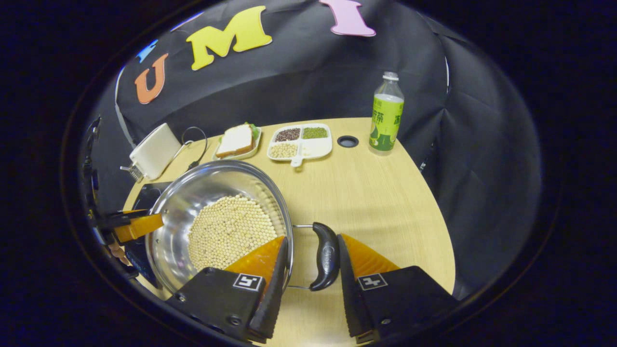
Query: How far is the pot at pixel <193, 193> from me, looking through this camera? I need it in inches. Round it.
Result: Roughly 9 in from the viewpoint.
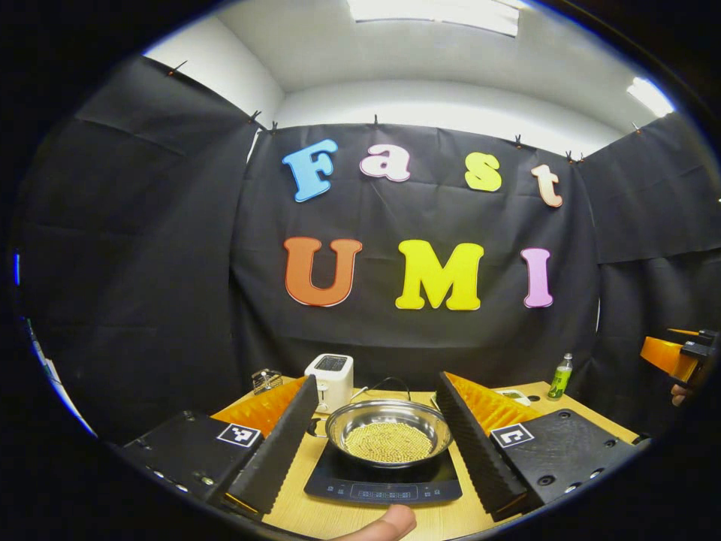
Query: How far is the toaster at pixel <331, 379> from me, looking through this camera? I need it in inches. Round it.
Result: Roughly 23 in from the viewpoint.
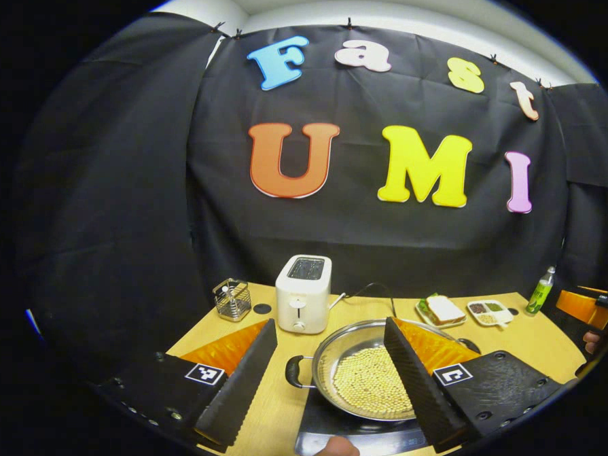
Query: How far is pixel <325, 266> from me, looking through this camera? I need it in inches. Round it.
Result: Roughly 22 in from the viewpoint.
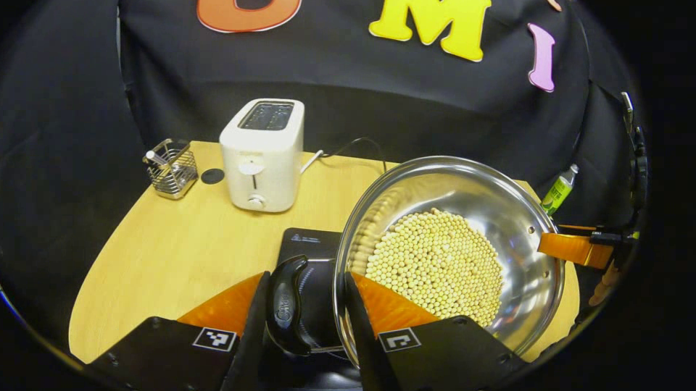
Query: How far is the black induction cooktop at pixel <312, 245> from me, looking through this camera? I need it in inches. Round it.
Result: Roughly 12 in from the viewpoint.
